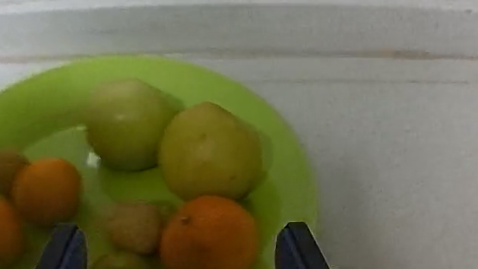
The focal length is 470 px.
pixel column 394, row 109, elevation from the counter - 0.000m.
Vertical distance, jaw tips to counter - 0.092m.
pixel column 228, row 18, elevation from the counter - 0.030m.
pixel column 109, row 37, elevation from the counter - 0.016m.
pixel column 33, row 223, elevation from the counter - 0.016m.
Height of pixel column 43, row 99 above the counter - 0.017m.
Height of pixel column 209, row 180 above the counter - 0.037m.
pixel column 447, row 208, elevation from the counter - 0.000m.
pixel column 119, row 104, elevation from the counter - 0.045m.
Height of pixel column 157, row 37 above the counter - 0.015m.
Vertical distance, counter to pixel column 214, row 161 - 0.044m.
